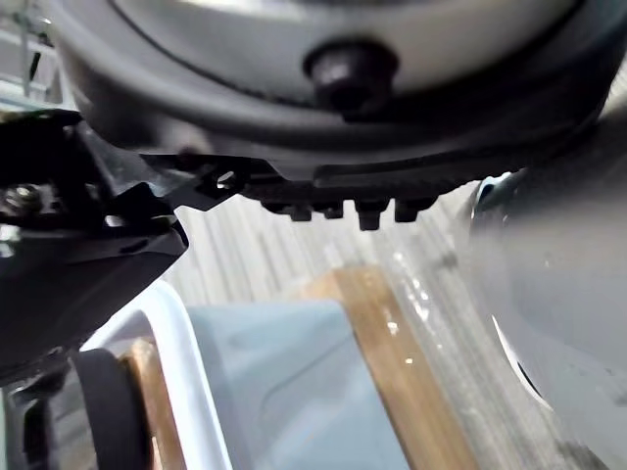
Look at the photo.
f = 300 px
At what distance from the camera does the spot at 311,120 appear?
around 55 millimeters
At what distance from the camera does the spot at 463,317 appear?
around 638 millimeters
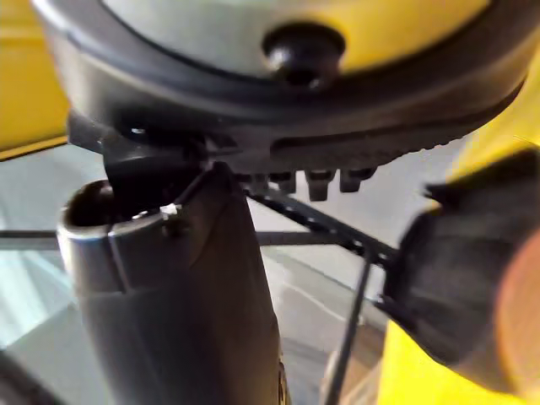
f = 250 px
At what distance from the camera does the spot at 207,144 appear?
around 64 millimeters
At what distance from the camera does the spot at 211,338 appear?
around 61 millimeters
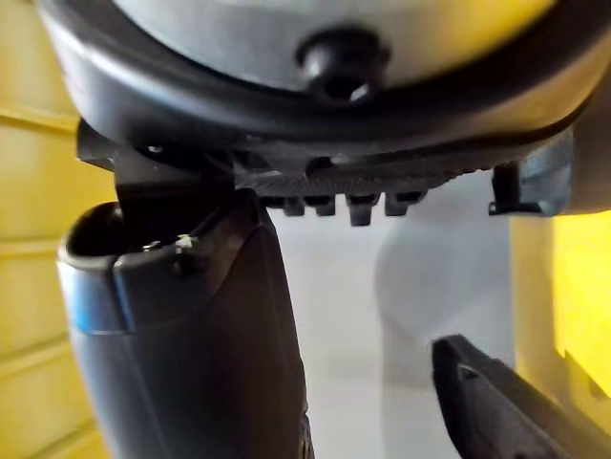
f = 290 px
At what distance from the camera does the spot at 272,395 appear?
around 65 millimeters
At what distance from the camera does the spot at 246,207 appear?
around 79 millimeters
